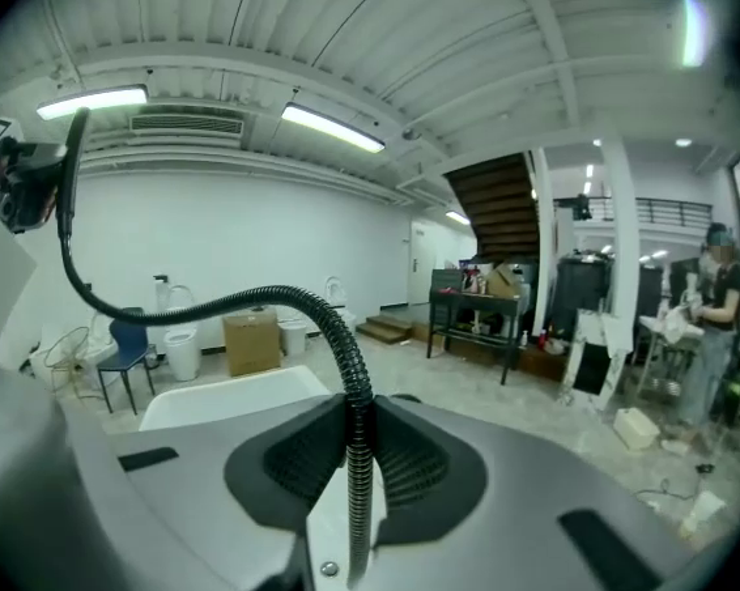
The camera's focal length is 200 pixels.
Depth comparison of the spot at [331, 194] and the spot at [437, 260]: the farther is the spot at [437, 260].
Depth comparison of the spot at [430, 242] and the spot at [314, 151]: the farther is the spot at [430, 242].
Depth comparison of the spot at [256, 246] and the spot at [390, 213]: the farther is the spot at [390, 213].
